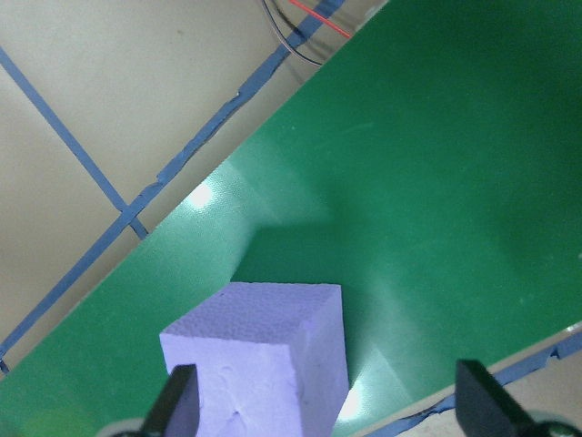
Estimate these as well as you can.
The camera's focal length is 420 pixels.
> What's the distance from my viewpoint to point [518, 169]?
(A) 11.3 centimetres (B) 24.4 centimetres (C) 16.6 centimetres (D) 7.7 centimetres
C
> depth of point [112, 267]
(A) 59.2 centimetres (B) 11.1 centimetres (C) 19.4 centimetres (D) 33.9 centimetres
D
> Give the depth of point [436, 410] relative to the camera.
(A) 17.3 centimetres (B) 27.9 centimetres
B
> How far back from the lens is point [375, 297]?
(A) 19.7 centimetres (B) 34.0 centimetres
A
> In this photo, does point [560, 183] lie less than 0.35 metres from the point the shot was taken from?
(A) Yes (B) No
A
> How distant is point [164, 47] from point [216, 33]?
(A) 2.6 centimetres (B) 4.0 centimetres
B
